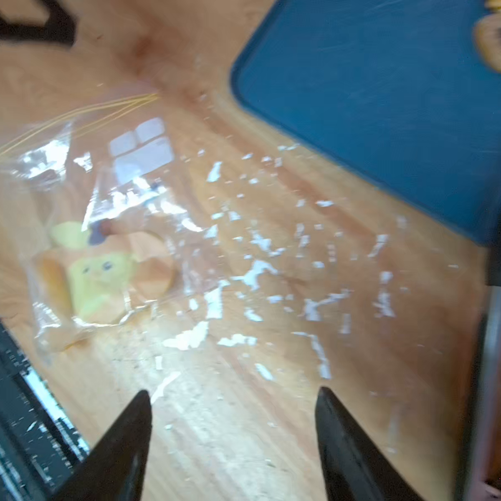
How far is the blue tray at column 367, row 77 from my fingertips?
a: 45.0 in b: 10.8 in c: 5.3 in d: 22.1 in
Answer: b: 10.8 in
